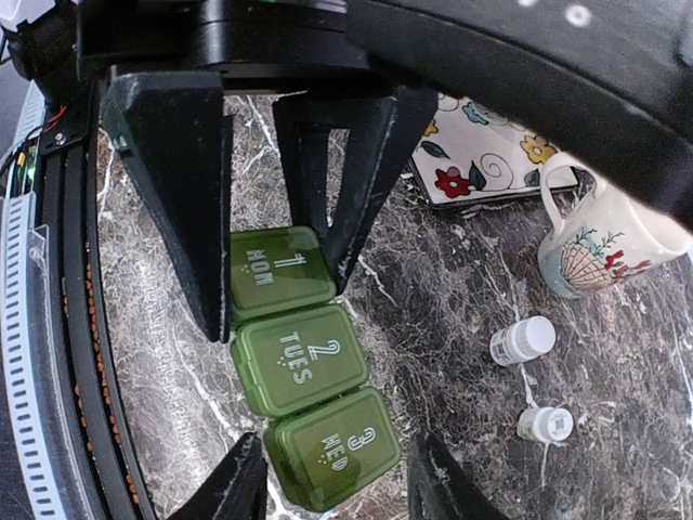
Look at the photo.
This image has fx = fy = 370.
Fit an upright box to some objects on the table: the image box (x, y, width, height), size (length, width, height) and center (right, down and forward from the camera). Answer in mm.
- small white bottle: [518, 407, 56, 36], [28, 27, 51], [161, 134, 256] mm
- small white bottle: [489, 316, 66, 50], [32, 30, 59], [139, 69, 276] mm

